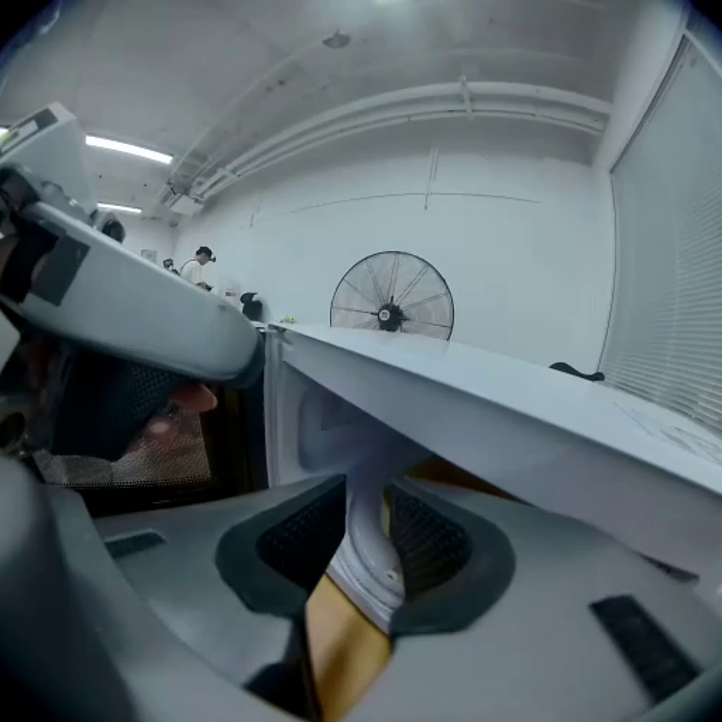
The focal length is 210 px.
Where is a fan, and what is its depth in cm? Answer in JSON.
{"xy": [392, 292], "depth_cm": 129.1}
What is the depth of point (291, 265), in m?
2.109
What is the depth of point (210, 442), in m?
0.179
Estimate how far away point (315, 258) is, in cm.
196.3
